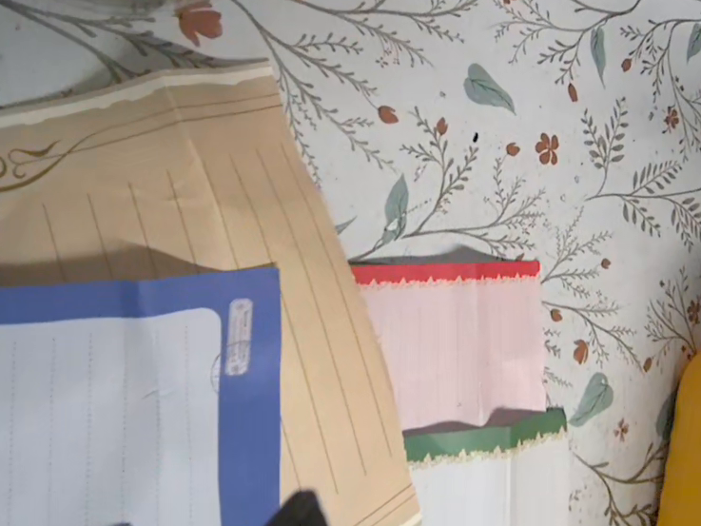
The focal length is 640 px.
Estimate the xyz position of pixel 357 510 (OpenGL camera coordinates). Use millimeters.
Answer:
(6, -87, -267)

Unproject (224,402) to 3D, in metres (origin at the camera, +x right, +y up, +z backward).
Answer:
(-0.038, -0.042, -0.241)

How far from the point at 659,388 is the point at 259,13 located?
0.909ft

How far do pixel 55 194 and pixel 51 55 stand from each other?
4.3cm

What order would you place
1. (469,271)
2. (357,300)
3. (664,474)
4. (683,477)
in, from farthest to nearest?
(664,474)
(683,477)
(469,271)
(357,300)

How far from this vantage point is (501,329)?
0.298m

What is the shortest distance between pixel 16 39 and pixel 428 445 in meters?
0.202

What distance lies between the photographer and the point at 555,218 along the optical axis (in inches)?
12.48

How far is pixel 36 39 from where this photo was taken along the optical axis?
233 millimetres

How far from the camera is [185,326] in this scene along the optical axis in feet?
0.763

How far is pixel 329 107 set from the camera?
0.888 feet

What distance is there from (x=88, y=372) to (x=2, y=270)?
0.039 metres

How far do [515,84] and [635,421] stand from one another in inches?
7.23

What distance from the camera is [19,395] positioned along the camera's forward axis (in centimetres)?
22.4

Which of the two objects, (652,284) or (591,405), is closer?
(591,405)

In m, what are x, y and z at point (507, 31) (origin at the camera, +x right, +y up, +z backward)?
(0.078, 0.109, -0.306)

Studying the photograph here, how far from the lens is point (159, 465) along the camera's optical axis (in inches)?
9.15

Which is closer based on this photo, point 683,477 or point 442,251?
point 442,251

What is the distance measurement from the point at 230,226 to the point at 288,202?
2.5cm

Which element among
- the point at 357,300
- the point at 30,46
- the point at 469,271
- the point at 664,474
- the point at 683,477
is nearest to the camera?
the point at 30,46

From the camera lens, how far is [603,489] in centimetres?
32.7

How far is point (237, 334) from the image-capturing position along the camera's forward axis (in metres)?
0.240

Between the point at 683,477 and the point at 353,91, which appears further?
the point at 683,477
